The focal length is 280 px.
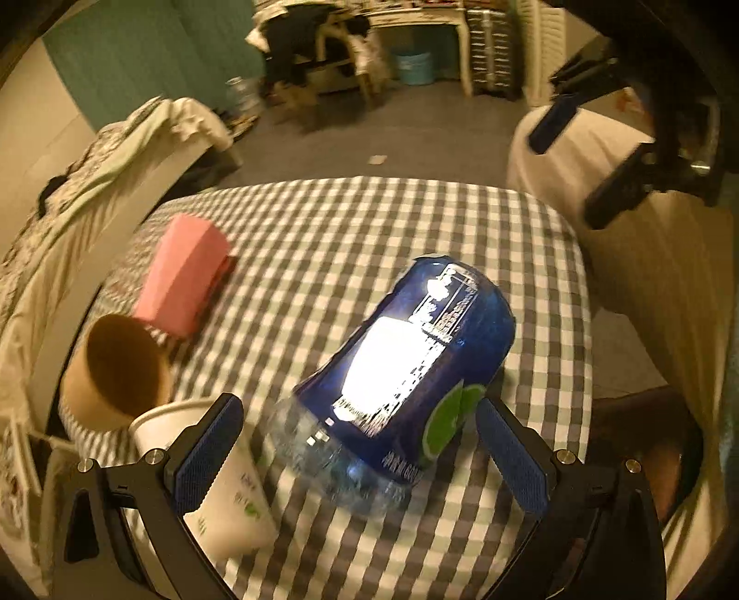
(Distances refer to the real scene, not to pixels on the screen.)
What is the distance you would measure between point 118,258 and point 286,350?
392mm

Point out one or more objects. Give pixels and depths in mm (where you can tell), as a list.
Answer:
- pink cup (184, 276): 193 mm
- blue label (410, 360): 99 mm
- white paper cup (230, 489): 107 mm
- brown paper cup (115, 374)

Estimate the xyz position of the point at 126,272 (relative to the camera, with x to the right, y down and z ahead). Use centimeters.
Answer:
(-33.4, -6.3, 30.4)

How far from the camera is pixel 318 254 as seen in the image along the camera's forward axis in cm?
22.3

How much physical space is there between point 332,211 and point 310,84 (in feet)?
5.749

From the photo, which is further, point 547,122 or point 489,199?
point 489,199

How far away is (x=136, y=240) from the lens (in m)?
0.342

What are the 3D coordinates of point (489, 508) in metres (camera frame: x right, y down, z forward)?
(0.069, 0.102, 0.113)

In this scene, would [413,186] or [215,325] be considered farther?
[413,186]

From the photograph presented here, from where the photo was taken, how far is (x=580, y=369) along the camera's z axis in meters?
0.133

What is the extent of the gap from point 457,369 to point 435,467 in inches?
2.71

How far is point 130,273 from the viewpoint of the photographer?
298mm

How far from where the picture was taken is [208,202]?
319 mm

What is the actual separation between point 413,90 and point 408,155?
3.544 feet

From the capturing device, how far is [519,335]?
0.155 metres

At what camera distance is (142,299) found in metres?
0.179

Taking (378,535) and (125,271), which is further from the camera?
(125,271)

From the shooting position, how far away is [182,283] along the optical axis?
7.53 inches
